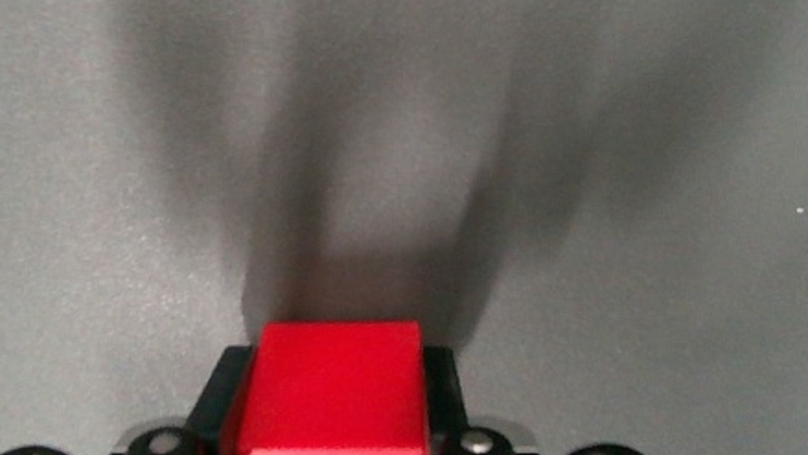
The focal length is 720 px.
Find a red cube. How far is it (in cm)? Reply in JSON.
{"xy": [334, 443], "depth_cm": 12.6}
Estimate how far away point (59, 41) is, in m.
0.136
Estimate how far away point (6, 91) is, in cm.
13.9
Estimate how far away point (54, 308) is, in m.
0.158
